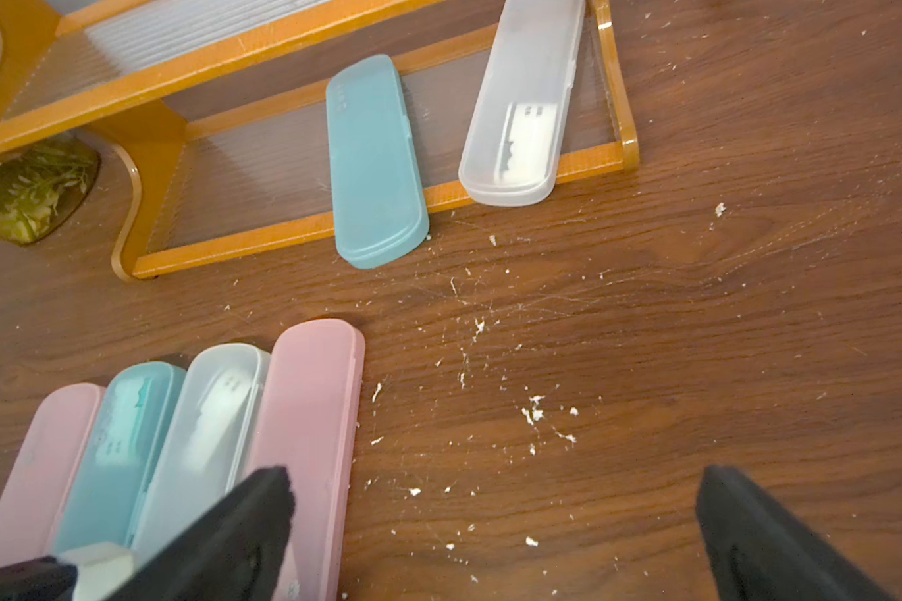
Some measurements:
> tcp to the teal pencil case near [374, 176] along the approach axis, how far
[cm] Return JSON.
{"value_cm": 29.7}
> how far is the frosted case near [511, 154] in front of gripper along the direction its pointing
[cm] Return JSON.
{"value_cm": 26.9}
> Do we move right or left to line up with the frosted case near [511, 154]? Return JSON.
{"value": "right"}
